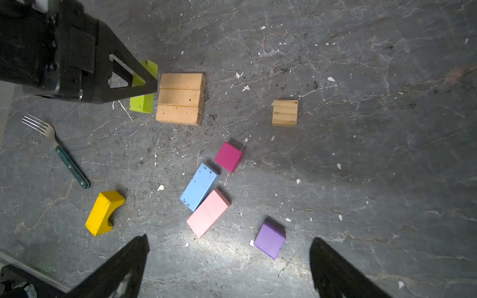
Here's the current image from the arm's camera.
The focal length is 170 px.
<question>Poking the lime block located at (143,102) so it moves toward the image's vertical centre line: left or right side?</question>
<answer>left</answer>
<question>Compared with the yellow block located at (103,213), which side edge of the frame is the pink bar located at (208,213) closer to, left or right?</question>
<answer>right</answer>
<question>If the yellow block located at (103,213) and the small tan cube located at (284,112) traded places in a tray, with the yellow block located at (103,213) moving to where the small tan cube located at (284,112) is, which way in the image would the yellow block located at (103,213) move, right or left?</question>
<answer>right</answer>
<question>Measuring distance in pixels from the image's bottom edge, which of the purple cube located at (269,240) or the light blue bar located at (199,186) is closer?</question>
<answer>the purple cube</answer>
<question>If this image were split down the middle into two tiles, which tile would lack the lime block located at (143,102), right or left?</question>
<answer>right</answer>
